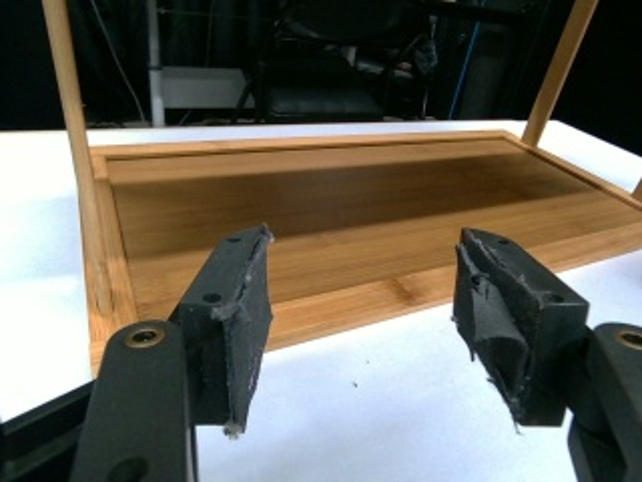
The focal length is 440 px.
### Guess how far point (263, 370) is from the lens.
about 19.5 cm

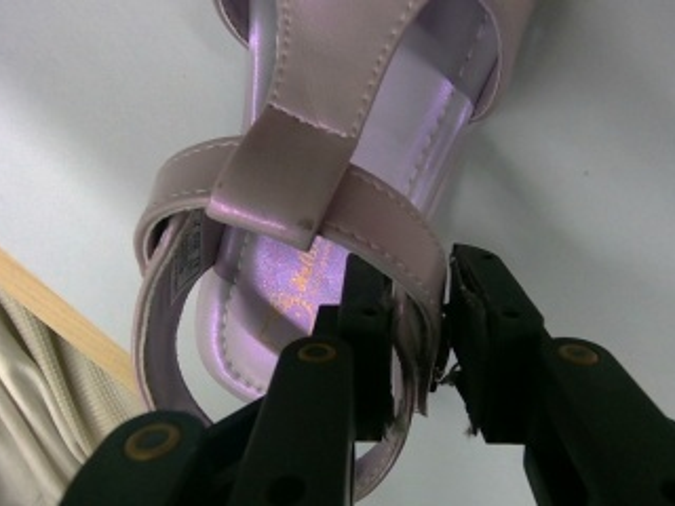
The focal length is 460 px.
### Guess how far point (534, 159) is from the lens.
about 11.9 cm

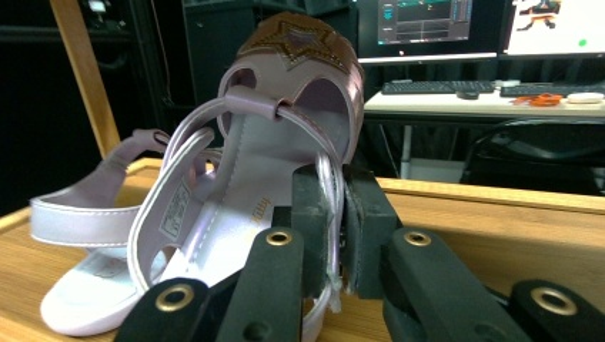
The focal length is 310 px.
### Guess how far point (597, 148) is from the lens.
about 85.9 cm

